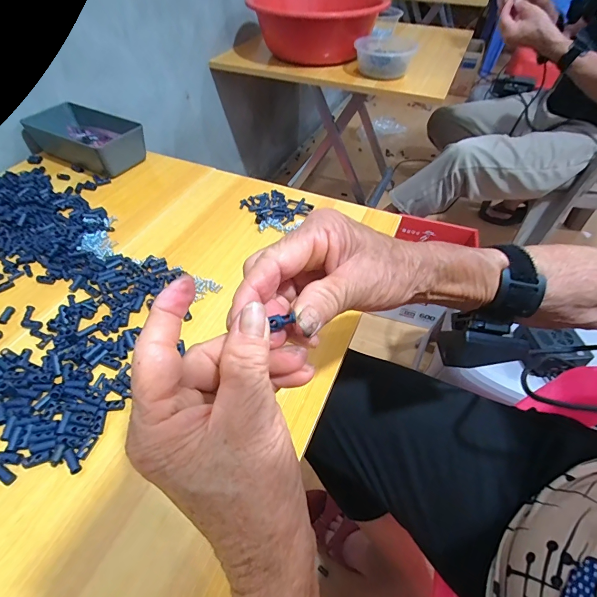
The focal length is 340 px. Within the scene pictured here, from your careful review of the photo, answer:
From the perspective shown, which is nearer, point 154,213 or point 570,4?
point 154,213

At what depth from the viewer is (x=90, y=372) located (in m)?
0.309

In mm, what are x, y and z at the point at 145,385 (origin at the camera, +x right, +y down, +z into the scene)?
(-69, 39, 154)

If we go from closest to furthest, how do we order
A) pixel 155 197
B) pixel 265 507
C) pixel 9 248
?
pixel 265 507 → pixel 9 248 → pixel 155 197

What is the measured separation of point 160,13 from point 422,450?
91.3 centimetres

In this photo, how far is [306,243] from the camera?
0.643 ft

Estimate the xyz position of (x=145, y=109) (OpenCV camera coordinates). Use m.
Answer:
(-0.333, -0.411, 0.745)

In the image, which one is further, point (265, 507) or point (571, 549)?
point (571, 549)

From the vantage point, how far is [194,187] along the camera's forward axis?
1.680 feet

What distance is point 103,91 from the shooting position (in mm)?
648

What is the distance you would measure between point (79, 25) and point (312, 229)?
0.671 metres

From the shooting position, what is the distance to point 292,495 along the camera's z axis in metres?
0.147

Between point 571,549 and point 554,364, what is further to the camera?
point 554,364

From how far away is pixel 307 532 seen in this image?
0.151 meters

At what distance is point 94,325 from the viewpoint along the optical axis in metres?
0.339

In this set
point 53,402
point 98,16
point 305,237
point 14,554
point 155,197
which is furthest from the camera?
point 98,16

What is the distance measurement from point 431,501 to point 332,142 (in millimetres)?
1038

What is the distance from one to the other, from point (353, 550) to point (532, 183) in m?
0.860

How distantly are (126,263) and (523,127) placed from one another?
1087mm

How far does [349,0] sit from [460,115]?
44.6 centimetres

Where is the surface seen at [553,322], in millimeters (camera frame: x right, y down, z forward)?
(207, 19, 278)

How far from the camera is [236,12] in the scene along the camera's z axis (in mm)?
930

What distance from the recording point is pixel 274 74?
823 mm
